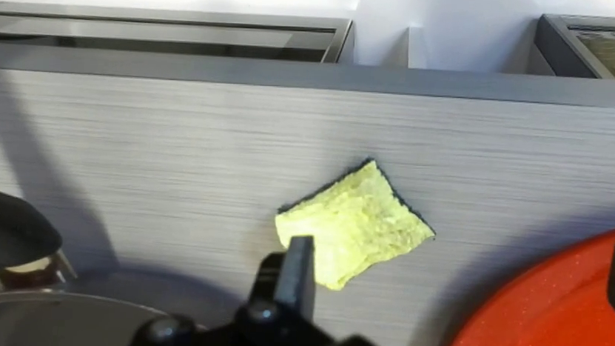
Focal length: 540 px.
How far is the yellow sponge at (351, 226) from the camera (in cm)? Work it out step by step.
Physical span ~ 4.7 cm
Edges: (327, 185), (373, 265)
Apparent span = sqrt((373 - 327)**2 + (265 - 185)**2) = 92 px
Distance = focal length * physical span / apparent span = 540 * 4.7 / 92 = 27.6 cm
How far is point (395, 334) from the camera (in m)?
0.331
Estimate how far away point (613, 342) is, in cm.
30.8
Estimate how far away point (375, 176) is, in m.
0.268
